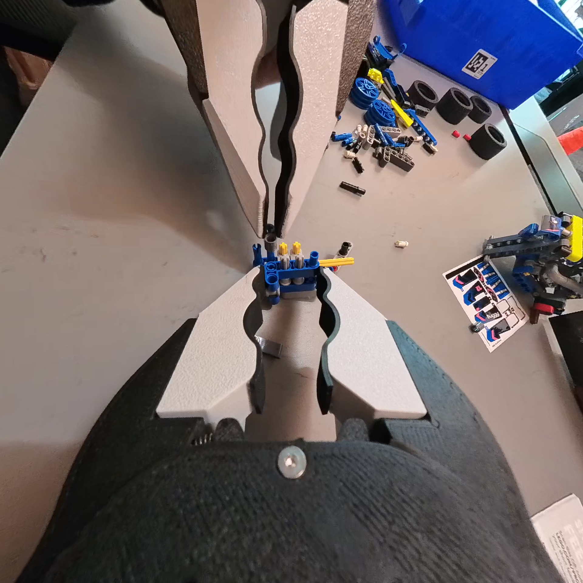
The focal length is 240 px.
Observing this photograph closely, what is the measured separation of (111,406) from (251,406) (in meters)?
0.037

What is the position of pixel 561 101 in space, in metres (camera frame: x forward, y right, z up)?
(1.661, 1.832, 1.288)

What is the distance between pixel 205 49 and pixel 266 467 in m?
0.141

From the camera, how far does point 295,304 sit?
16.6 cm

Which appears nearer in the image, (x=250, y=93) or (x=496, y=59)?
(x=250, y=93)

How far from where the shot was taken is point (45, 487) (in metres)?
0.098

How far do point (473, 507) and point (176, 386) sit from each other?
0.070 metres

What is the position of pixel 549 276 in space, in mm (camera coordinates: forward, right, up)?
(230, 243, 14)

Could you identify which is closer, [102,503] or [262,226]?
[102,503]

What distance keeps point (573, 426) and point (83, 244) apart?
40.2cm

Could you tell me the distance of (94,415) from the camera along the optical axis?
0.111m

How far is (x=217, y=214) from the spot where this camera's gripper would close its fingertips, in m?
0.067

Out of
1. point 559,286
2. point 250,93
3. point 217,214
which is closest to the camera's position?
point 250,93

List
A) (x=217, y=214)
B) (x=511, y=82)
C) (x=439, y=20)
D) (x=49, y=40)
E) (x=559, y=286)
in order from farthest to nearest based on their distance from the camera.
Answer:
(x=511, y=82)
(x=439, y=20)
(x=559, y=286)
(x=49, y=40)
(x=217, y=214)

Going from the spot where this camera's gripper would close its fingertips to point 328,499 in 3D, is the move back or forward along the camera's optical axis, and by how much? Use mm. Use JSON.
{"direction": "back", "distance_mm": 108}

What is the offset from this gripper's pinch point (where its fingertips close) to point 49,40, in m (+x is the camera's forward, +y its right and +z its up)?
(0.056, -0.206, 0.199)

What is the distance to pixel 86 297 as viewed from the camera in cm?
12.6

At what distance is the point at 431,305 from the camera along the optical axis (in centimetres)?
21.1

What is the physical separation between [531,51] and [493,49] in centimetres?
5.8

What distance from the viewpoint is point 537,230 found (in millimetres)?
225

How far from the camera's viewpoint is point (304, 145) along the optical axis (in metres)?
0.120

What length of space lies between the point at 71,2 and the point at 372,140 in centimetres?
25.8

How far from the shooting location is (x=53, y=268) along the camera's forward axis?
12.5cm

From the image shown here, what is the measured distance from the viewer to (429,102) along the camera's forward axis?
31.9cm

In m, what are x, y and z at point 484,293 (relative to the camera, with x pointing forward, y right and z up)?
(0.241, 0.190, -0.002)

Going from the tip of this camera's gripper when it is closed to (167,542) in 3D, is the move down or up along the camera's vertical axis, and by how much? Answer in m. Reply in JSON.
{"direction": "down", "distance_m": 0.055}
